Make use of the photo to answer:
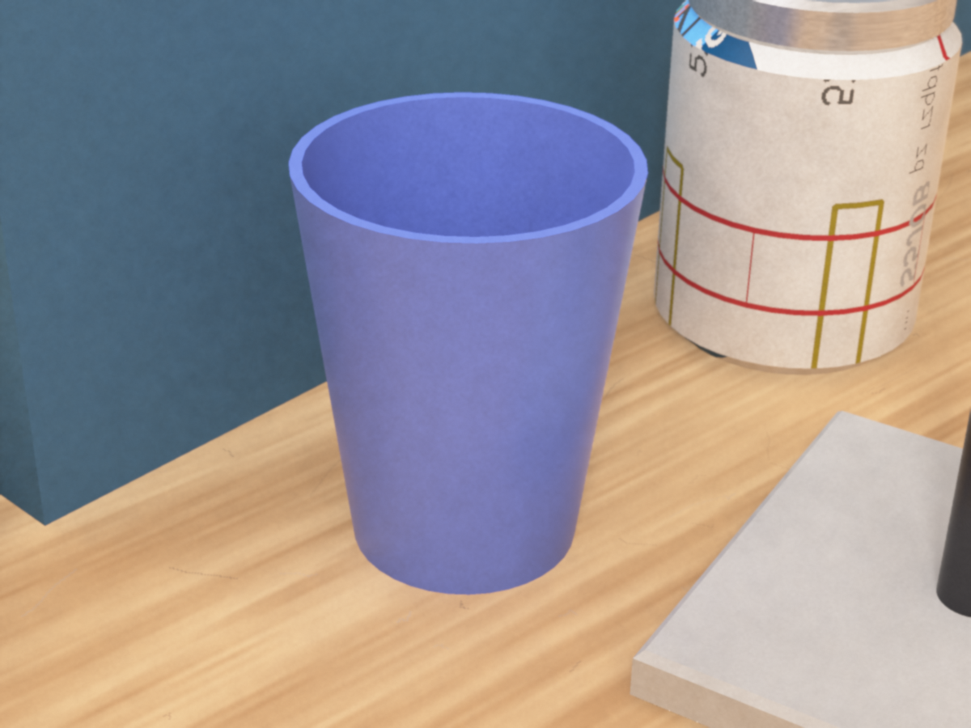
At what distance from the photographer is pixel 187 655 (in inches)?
16.44

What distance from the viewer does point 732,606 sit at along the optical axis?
1.355 ft

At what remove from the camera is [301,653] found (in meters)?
0.42

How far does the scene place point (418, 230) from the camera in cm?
45.5

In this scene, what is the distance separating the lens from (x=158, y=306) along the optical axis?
1.517ft

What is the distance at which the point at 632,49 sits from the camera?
0.58m

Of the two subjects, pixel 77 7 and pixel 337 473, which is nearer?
pixel 77 7

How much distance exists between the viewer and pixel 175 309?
46.7cm

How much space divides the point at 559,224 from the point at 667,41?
0.557 feet

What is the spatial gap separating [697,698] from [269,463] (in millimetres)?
152

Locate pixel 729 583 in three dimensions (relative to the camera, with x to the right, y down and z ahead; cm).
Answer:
(5.9, 5.3, 42.1)

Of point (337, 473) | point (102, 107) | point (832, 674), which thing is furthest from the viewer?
point (337, 473)

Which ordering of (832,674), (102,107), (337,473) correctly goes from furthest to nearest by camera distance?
(337,473), (102,107), (832,674)

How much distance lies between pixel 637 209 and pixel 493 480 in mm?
73

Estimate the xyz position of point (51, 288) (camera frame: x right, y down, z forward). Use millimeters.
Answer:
(-108, -19, 433)

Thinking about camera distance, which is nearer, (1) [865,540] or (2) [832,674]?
(2) [832,674]

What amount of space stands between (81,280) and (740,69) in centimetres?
19.0

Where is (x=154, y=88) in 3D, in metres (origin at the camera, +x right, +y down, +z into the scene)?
(-0.083, -0.069, 0.434)

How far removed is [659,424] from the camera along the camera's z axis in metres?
0.51

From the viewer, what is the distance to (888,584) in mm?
421

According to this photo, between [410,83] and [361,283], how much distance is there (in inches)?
5.20

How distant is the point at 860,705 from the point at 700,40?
20.3cm

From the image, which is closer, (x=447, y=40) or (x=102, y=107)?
(x=102, y=107)
